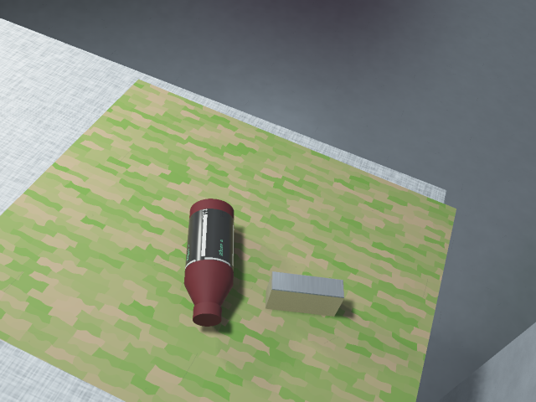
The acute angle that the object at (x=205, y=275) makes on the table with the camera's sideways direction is 88 deg.
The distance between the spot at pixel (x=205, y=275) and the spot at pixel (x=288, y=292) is 9.1 centimeters.
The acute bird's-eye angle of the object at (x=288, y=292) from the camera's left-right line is 2 deg.
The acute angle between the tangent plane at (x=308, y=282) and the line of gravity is 90 deg.
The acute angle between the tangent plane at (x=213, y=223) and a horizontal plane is 1 deg.
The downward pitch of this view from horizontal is 50 deg.
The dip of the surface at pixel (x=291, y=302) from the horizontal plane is 90 deg.
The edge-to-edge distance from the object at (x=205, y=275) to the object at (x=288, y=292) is 4.0 centimeters.
